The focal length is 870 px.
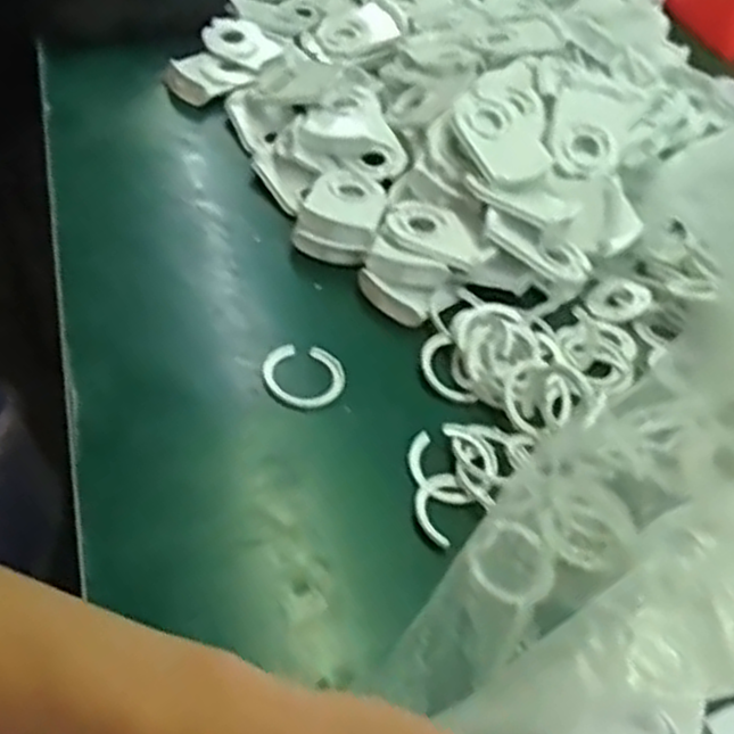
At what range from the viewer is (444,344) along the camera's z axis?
1.975 ft

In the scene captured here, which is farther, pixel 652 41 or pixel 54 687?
pixel 652 41

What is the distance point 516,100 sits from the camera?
27.66 inches

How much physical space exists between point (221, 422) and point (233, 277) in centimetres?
14.1

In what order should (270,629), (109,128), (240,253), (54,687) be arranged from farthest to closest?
1. (109,128)
2. (240,253)
3. (270,629)
4. (54,687)

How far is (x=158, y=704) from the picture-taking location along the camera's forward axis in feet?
1.00

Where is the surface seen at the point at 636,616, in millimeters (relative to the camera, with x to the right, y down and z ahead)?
(120, 112, 399)

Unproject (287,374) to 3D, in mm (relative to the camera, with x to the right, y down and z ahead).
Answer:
(-52, 5, 564)

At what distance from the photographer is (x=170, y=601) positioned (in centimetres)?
43.6

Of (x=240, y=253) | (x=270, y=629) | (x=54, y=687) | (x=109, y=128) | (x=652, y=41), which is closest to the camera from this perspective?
(x=54, y=687)

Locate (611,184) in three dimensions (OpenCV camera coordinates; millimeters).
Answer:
(186, -139, 683)

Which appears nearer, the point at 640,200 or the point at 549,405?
the point at 549,405

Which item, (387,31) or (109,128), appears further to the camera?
(387,31)

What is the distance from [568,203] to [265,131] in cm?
26.3

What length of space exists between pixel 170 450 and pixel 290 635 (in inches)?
5.33

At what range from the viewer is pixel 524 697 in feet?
1.28

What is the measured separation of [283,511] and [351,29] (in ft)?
1.82

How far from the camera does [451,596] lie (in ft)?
1.46

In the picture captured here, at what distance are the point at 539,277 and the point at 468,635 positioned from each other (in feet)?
1.03

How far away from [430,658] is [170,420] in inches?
8.43

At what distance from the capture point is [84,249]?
0.62m

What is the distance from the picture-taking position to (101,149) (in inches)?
27.56

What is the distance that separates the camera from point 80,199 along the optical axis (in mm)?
648
